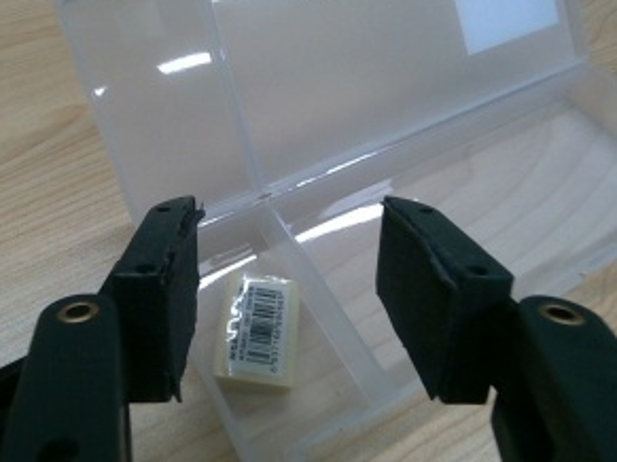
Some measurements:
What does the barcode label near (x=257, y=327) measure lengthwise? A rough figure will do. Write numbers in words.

one inch

